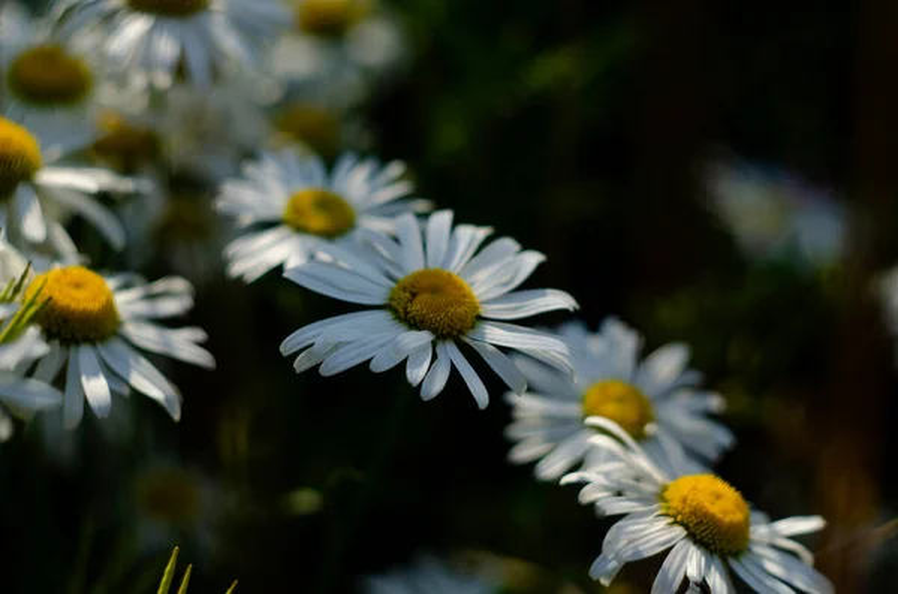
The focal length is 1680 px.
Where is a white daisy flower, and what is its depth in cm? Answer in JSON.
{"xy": [428, 307], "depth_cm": 26.4}
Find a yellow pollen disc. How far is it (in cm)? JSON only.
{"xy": [75, 305], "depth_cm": 26.6}
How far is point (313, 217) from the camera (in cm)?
29.9
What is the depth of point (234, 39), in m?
0.33
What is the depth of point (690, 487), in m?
0.26
